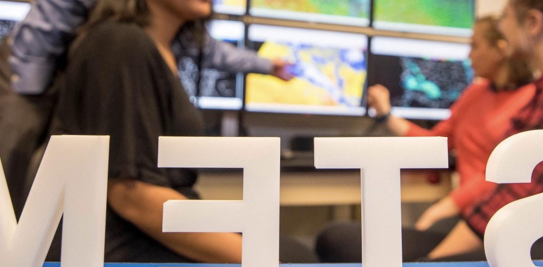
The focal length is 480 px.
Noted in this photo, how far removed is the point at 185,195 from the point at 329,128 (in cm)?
176

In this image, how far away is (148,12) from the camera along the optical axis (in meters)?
1.25

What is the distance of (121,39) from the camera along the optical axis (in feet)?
3.42

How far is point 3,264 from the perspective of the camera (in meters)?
0.58

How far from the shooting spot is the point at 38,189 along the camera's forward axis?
59 centimetres

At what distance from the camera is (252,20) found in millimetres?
2589

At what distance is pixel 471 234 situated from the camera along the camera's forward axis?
1.30m

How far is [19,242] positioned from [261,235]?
0.29 meters

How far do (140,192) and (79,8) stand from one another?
96cm

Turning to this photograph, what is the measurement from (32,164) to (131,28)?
81 centimetres

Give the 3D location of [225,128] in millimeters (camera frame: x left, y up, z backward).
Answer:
(242, 25, -2585)

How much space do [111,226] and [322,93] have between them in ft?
5.84

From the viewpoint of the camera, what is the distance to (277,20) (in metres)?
2.63

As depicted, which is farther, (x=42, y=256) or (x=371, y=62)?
(x=371, y=62)

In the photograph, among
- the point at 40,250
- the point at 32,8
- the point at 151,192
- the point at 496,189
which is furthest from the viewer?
the point at 32,8

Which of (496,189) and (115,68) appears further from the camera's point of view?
(496,189)

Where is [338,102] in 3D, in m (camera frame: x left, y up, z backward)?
(-0.38, 0.17, -2.69)

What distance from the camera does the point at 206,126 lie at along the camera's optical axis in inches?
98.5

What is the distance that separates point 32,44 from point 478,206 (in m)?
1.48

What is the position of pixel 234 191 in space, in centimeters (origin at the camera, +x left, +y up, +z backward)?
(17, -27, -232)

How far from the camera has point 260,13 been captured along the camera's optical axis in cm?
261

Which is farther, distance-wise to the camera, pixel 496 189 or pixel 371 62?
pixel 371 62

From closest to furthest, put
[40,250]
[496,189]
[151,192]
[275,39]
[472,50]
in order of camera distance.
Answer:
[40,250]
[151,192]
[496,189]
[472,50]
[275,39]
